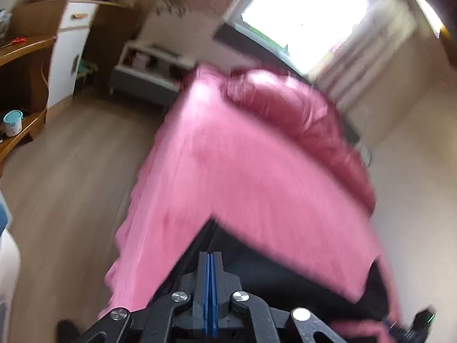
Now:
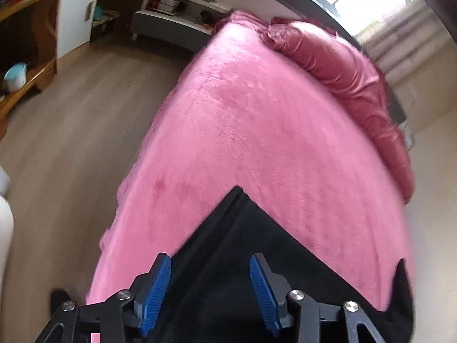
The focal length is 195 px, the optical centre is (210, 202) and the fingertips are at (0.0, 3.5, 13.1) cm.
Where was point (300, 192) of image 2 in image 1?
[256, 218]
